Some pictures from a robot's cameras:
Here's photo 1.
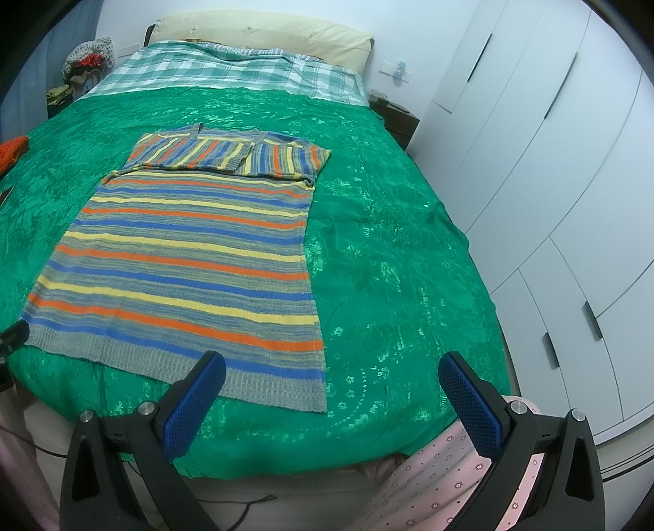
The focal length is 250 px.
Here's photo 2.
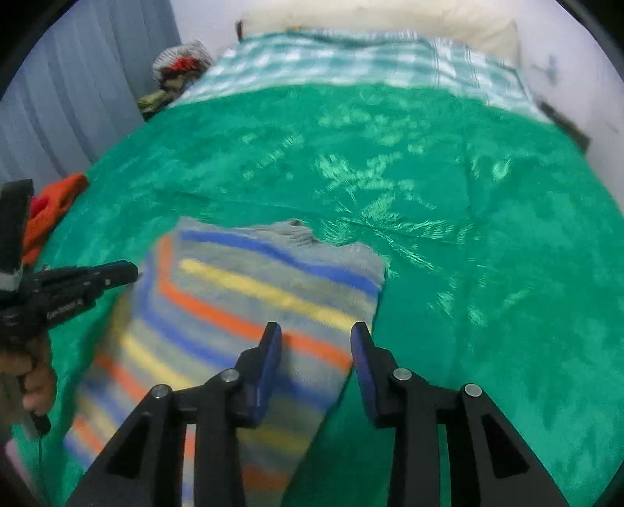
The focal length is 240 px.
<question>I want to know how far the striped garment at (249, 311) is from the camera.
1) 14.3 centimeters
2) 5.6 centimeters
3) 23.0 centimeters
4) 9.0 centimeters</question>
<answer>1)</answer>
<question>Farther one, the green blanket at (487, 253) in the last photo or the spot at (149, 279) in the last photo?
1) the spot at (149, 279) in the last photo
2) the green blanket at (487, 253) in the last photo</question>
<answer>1)</answer>
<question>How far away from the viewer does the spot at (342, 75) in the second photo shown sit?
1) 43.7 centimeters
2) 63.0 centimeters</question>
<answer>2)</answer>
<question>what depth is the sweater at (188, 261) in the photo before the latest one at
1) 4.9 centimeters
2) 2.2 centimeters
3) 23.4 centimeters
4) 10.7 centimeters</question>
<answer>3)</answer>
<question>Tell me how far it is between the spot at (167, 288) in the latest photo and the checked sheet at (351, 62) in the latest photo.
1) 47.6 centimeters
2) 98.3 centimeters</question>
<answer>2)</answer>
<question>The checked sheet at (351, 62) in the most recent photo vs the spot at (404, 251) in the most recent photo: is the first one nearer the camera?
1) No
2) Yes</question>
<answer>1)</answer>
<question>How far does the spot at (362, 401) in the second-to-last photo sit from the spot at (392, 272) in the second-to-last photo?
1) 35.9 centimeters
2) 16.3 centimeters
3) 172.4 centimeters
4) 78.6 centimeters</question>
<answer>2)</answer>
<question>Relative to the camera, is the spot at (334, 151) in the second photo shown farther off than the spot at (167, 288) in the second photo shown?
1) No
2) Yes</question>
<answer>2)</answer>
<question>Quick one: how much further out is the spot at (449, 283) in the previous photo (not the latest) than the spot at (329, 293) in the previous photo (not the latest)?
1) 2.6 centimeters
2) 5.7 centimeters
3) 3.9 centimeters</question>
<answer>2)</answer>
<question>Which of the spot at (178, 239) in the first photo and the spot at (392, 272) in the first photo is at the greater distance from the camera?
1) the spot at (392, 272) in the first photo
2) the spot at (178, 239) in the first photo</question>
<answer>1)</answer>
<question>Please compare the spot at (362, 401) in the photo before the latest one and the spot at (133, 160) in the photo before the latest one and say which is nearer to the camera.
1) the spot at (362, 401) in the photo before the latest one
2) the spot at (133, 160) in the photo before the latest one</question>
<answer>1)</answer>
